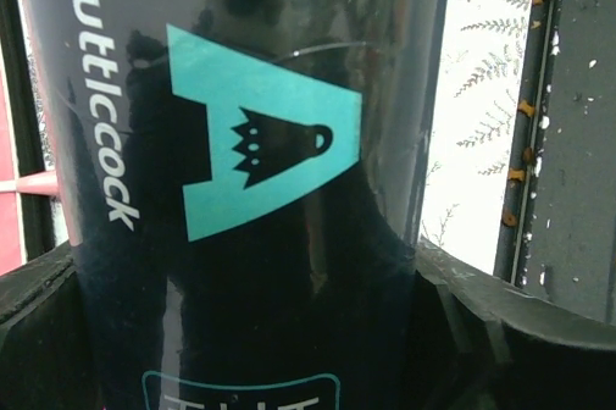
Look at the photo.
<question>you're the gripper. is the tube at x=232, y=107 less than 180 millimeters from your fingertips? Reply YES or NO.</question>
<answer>YES</answer>
